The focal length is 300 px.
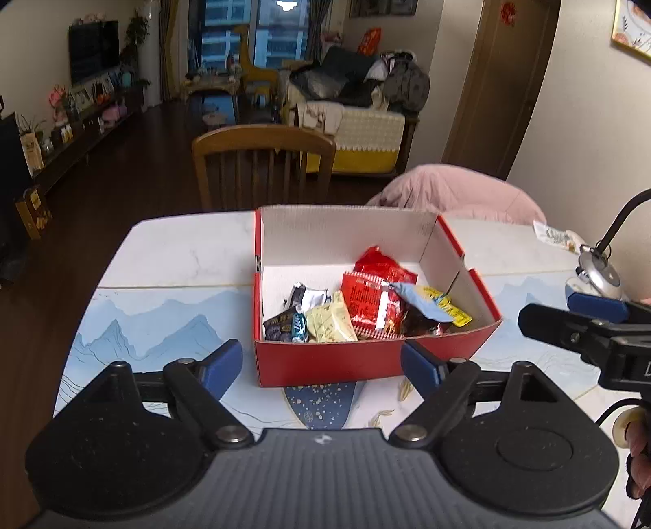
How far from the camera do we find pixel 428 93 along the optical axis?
1.724 m

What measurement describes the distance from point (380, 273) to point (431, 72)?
1.878 metres

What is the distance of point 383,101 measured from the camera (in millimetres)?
1776

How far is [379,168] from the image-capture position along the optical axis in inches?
79.23

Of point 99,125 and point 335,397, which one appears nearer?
point 335,397

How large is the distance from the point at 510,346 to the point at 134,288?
603mm

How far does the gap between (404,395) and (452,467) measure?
1.087ft

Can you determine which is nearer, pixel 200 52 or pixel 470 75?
pixel 470 75

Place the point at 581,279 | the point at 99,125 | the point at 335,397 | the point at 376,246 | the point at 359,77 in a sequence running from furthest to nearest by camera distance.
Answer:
the point at 99,125
the point at 359,77
the point at 581,279
the point at 376,246
the point at 335,397

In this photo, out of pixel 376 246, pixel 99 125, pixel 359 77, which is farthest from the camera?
pixel 99 125

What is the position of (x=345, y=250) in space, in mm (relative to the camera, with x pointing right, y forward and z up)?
(37, 476, 32)

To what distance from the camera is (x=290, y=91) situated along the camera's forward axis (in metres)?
2.198

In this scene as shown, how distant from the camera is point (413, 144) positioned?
79.22 inches

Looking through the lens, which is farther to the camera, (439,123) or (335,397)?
(439,123)

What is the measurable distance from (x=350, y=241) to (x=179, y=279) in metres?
0.272

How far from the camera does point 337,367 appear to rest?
310mm

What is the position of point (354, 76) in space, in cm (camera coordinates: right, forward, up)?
(26.6, 210.3, 158.3)

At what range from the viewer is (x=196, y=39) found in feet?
10.621

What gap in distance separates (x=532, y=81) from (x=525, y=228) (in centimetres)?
213.6

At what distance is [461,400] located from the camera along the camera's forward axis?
7.1cm

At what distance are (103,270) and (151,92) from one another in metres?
3.441

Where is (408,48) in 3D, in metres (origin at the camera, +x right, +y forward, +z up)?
(0.673, 1.820, 1.728)

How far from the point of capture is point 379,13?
2.169 metres
